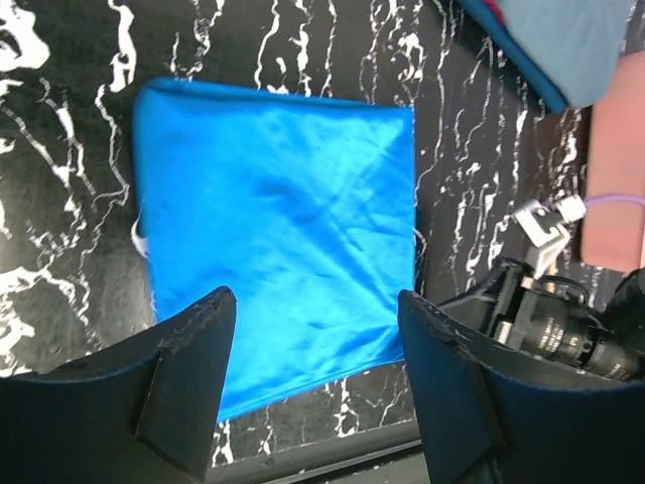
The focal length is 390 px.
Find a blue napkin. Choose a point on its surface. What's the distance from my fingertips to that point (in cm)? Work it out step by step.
Where the fingertips would meet: at (318, 296), depth ≈ 14.9 cm
Blue napkin: at (274, 197), depth ≈ 30.8 cm
Ahead = object depth - fingertip depth = 30.8 - 14.9 = 15.9 cm
Right of the fingertips ≈ -3.7 cm
Down from the fingertips ≈ -5.7 cm
Straight-line distance = √(ahead² + right² + down²) = √(15.9² + (-3.7)² + (-5.7)²) = 17.3 cm
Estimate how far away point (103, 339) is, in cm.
26.2
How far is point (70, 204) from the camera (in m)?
0.242
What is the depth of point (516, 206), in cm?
48.8
